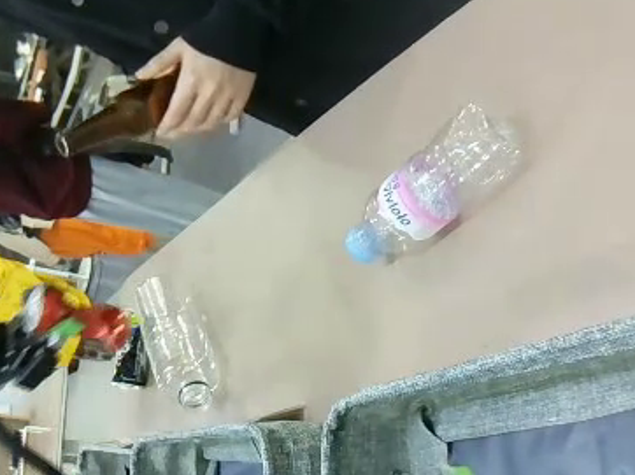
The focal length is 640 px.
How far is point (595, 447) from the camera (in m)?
0.328
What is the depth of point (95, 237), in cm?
249.3
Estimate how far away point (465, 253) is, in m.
0.459
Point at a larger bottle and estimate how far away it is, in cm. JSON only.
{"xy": [472, 156], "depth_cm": 41.7}
